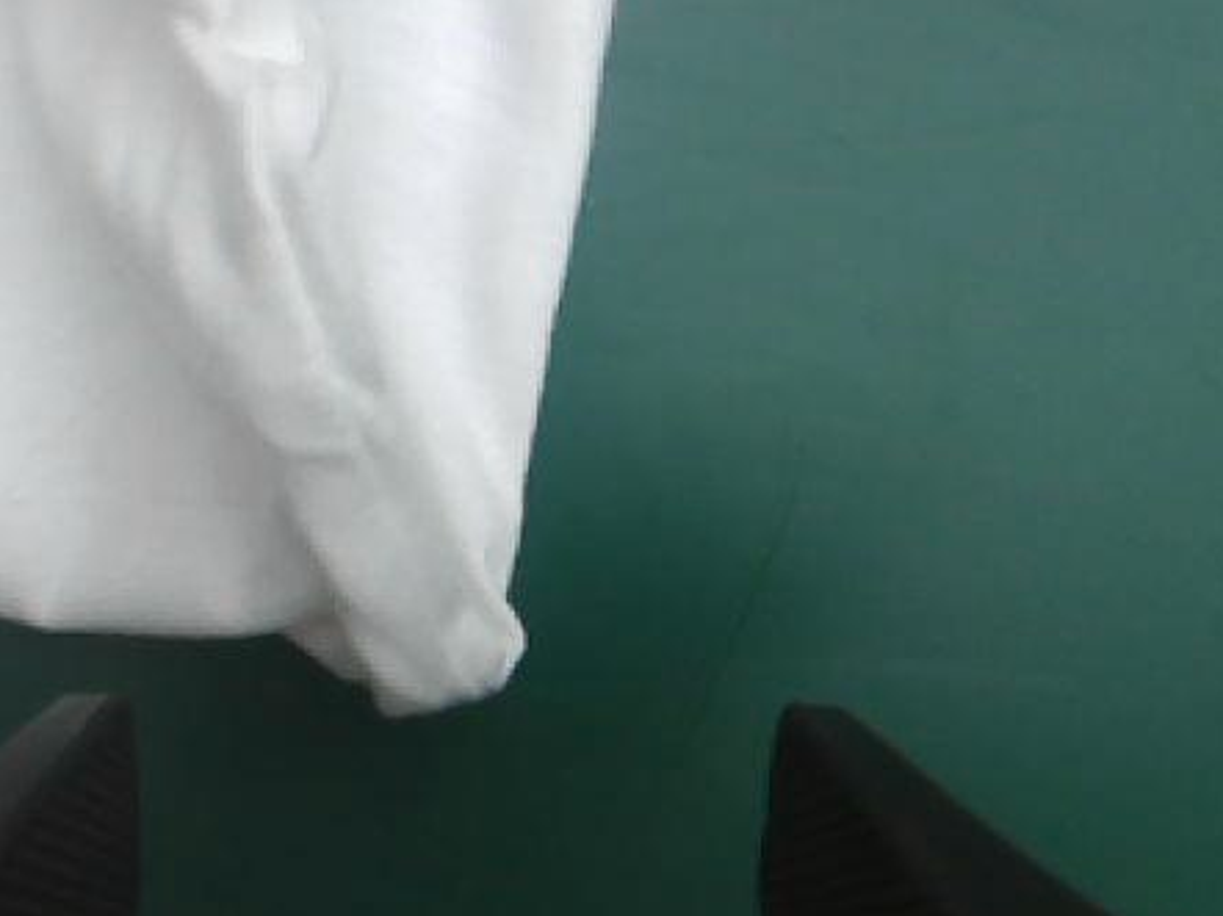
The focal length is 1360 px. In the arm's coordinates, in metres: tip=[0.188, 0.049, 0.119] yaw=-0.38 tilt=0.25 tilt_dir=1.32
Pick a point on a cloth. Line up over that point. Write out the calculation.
Cloth: pixel (67, 220)
Going straight down, the gripper lands at: (456, 703)
Offset right in the picture ≈ -0.045 m
Offset up in the picture ≈ 0.052 m
Picture right, in the arm's axes = (cos(yaw), sin(yaw)) = (cos(-0.38), sin(-0.38)) = (0.929, -0.371)
Picture up, in the arm's axes = (-sin(yaw), cos(yaw)) = (0.371, 0.929)
Move = offset right × picture right + offset up × picture up = -0.045 × (0.929, -0.371) + 0.052 × (0.371, 0.929) = (-0.023, 0.065) m
New position = tip + move = (0.188, 0.049) + (-0.023, 0.065) = (0.165, 0.114) m
Distance to move = √((-0.023)² + 0.065²) = 0.069 m
Lined up before moving (within 0.02 m)? 0.069 ≥ 0.02, so no
